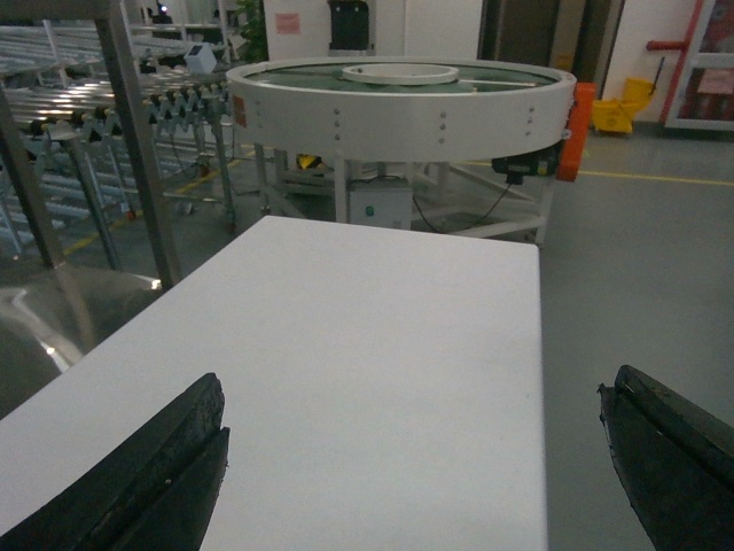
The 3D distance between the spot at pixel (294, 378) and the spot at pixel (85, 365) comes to 230 mm.
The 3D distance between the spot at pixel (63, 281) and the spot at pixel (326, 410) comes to 1092 mm.
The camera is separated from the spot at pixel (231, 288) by 643 mm.
